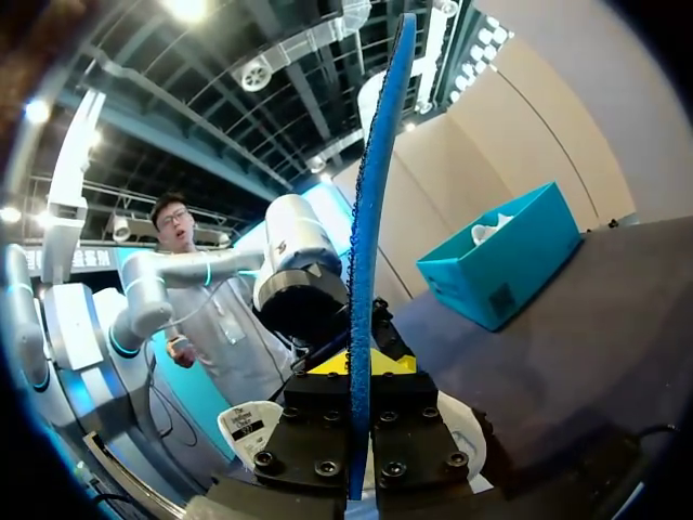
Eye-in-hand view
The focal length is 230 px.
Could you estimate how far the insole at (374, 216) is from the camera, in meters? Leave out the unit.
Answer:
0.07
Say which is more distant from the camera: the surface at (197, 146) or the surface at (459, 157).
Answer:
surface at (197, 146)
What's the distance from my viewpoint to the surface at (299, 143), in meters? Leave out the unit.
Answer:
5.48
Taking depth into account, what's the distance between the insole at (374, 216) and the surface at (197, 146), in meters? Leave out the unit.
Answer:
5.46
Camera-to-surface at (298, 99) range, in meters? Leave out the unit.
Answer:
4.09
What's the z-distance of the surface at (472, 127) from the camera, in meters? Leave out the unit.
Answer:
1.76
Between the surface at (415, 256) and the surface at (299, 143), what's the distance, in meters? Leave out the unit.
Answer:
5.25
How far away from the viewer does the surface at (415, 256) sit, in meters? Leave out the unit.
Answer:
2.04
